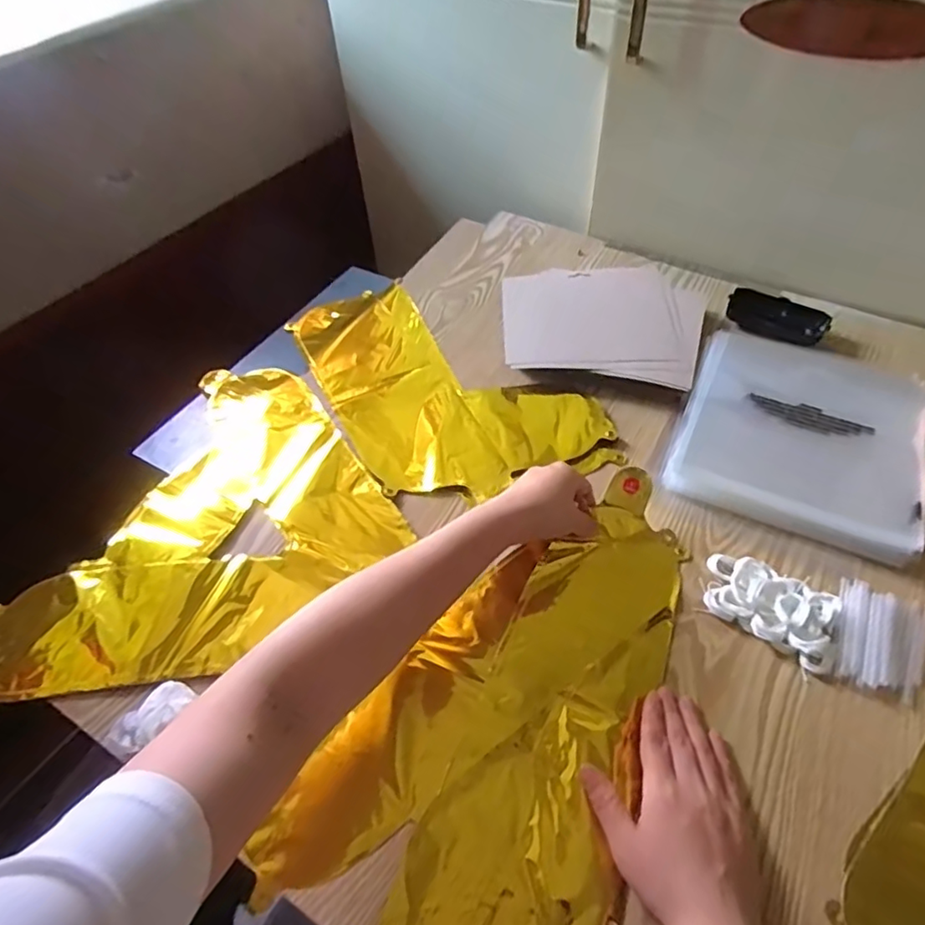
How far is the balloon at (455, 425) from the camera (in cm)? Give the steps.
Endpoints: (309, 309), (588, 472)
Actual size ≈ 36.6 cm
Size in pixels = √((588 − 309)² + (472 − 309)²) = 323 px
Focal length ≈ 590 px
Depth = focal length × actual size ÷ size in pixels = 590 × 36.6 ÷ 323 = 66.9 cm
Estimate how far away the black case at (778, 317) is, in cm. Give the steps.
Endpoints: (727, 304), (828, 331)
Actual size ≈ 12.2 cm
Size in pixels = √((828 − 727)² + (331 − 304)²) = 105 px
Depth = focal length × actual size ÷ size in pixels = 590 × 12.2 ÷ 105 = 68.6 cm
